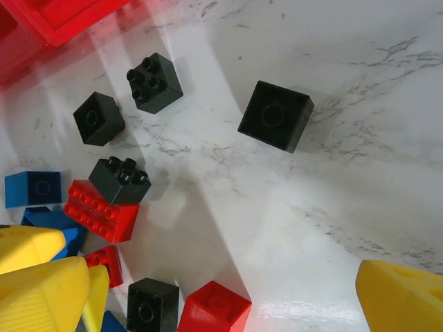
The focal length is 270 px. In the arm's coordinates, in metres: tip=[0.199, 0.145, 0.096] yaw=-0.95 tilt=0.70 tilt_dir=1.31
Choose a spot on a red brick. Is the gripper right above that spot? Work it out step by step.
Red brick: at (214, 308)
Where the gripper would land: (287, 237)
Error right in the picture ≈ -0.036 m
Error up in the picture ≈ -0.040 m
Picture right, in the arm's axes = (cos(yaw), sin(yaw)) = (cos(-0.95), sin(-0.95)) = (0.582, -0.813)
Picture up, in the arm's axes = (-sin(yaw), cos(yaw)) = (0.813, 0.582)
Move = error right × picture right + error up × picture up = -0.036 × (0.582, -0.813) + (-0.040) × (0.813, 0.582) = (-0.053, 0.006) m
Target = tip + move = (0.199, 0.145) + (-0.053, 0.006) = (0.146, 0.151) m
Length of the move = √((-0.053)² + 0.006²) = 0.053 m
Lined up (within 0.02 m)? 0.053 ≥ 0.02, so no
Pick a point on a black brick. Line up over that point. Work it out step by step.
Black brick: at (153, 305)
Where the gripper would land: (287, 237)
Error right in the picture ≈ -0.087 m
Error up in the picture ≈ -0.049 m
Picture right, in the arm's axes = (cos(yaw), sin(yaw)) = (cos(-0.95), sin(-0.95)) = (0.582, -0.813)
Picture up, in the arm's axes = (-sin(yaw), cos(yaw)) = (0.813, 0.582)
Move = error right × picture right + error up × picture up = -0.087 × (0.582, -0.813) + (-0.049) × (0.813, 0.582) = (-0.090, 0.042) m
Target = tip + move = (0.199, 0.145) + (-0.090, 0.042) = (0.109, 0.187) m
Length of the move = √((-0.090)² + 0.042²) = 0.099 m
Lined up already (within 0.02 m)? 0.099 ≥ 0.02, so no
